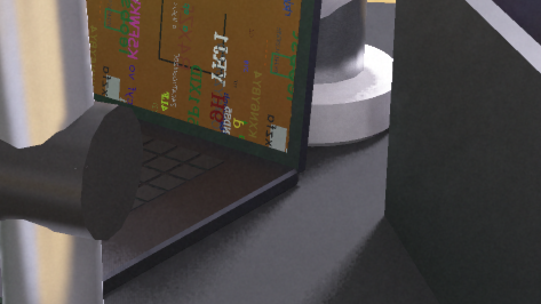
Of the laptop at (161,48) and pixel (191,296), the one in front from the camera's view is pixel (191,296).
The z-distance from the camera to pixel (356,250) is 87 cm.
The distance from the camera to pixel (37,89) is 59 cm.
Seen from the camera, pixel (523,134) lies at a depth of 68 cm.
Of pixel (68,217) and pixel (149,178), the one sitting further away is pixel (149,178).
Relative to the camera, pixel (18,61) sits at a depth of 58 cm.
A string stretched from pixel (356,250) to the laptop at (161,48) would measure 21 cm.
